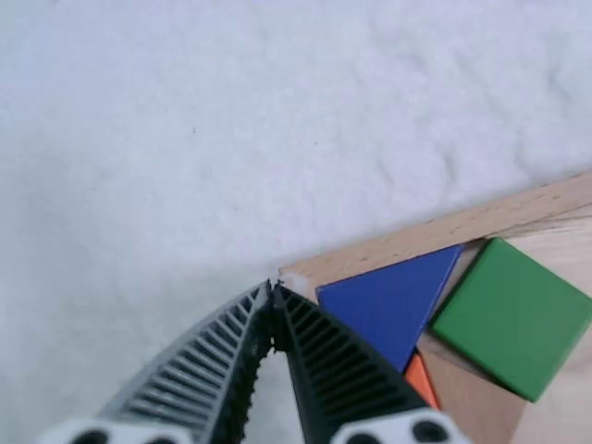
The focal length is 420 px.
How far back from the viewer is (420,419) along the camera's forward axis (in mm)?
75

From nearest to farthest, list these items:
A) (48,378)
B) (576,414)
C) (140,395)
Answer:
(140,395) < (576,414) < (48,378)

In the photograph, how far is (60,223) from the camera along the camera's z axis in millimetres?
154

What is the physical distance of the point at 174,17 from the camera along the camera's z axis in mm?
163

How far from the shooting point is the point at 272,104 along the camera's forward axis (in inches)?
6.01

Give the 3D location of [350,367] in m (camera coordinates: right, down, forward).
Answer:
(0.012, 0.032, 0.092)

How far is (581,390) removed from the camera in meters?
0.126

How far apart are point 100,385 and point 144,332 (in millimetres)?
23

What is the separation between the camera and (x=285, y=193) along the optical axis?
147 mm

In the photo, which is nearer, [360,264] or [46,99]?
[360,264]

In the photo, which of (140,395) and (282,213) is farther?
(282,213)

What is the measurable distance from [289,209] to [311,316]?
4.7 cm

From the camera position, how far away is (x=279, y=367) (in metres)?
0.138

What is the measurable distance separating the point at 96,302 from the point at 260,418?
0.070 metres

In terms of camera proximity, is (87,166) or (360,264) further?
(87,166)

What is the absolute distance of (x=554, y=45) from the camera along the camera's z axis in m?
0.145

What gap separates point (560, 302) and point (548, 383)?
23mm

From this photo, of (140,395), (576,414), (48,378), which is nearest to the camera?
(140,395)

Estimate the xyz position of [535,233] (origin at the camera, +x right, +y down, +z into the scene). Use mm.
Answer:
(77, 3, 134)

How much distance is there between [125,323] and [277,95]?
9.7 centimetres

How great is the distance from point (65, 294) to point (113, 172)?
0.047 metres

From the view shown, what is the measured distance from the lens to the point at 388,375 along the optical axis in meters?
0.088

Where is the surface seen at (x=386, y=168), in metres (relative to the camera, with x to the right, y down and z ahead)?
(0.031, -0.019, 0.144)
